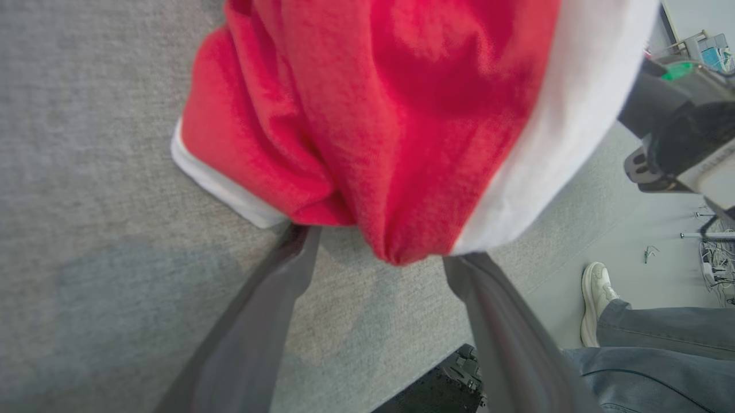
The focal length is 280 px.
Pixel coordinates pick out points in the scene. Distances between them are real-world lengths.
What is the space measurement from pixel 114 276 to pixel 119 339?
0.055ft

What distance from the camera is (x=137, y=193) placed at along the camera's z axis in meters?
0.072

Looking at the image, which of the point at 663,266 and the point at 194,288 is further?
the point at 663,266

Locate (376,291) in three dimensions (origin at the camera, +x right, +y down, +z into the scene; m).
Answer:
(0.004, 0.038, 0.114)

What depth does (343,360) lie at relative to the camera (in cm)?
10.8

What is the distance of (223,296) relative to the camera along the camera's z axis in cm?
8.3

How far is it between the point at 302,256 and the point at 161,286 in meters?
0.039

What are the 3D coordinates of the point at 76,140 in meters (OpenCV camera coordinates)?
(-0.071, -0.014, 0.065)

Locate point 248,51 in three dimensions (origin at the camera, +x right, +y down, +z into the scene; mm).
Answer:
(-30, -37, 70)

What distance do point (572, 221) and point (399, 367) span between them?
7.19 inches

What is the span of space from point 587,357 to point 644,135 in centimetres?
72.9

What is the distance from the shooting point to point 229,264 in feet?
0.275

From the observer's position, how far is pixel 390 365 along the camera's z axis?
123 mm

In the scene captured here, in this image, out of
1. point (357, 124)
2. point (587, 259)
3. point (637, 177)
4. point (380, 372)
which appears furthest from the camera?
point (587, 259)

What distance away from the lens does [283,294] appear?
7.1cm

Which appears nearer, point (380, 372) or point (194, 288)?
point (194, 288)

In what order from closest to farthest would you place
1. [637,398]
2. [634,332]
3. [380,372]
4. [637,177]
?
[380,372], [637,177], [637,398], [634,332]

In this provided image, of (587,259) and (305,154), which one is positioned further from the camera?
(587,259)

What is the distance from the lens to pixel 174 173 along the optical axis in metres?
0.077

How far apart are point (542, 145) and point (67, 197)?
0.361 feet

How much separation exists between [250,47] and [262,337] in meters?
0.071

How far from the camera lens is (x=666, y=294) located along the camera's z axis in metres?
1.338

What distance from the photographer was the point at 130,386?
0.071 m
